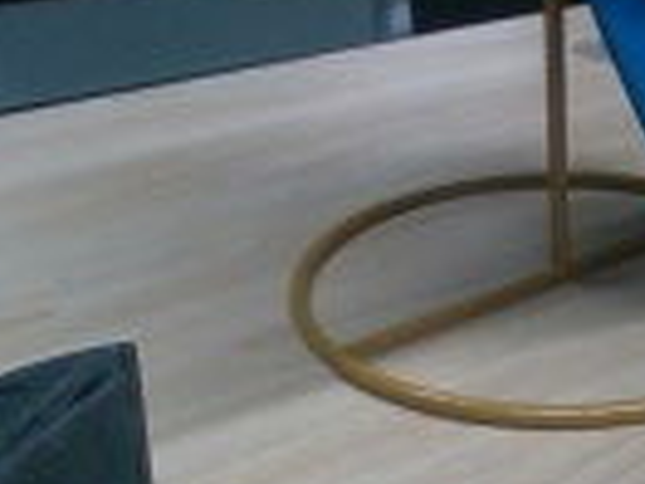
depth of the spot at pixel x=530, y=26:
60.3 cm.
distance from the spot at pixel x=285, y=330 to the spot at pixel x=574, y=173:
13.7 cm.
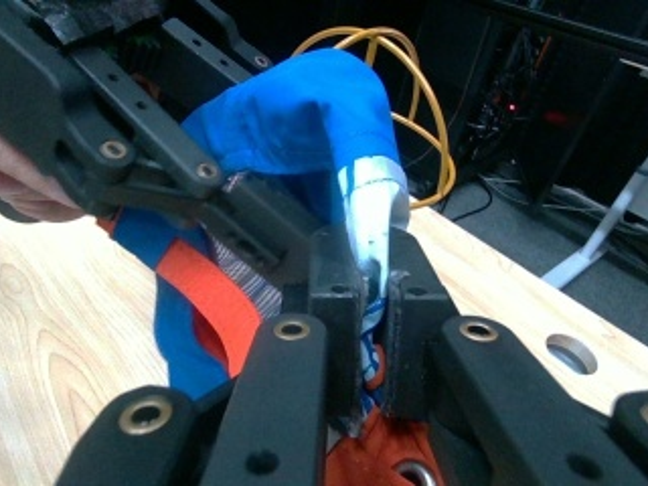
depth of the spot at pixel x=1, y=122:
11.0 cm.
distance from the spot at pixel x=632, y=61 to the spot at pixel x=592, y=148:
82.6 cm.
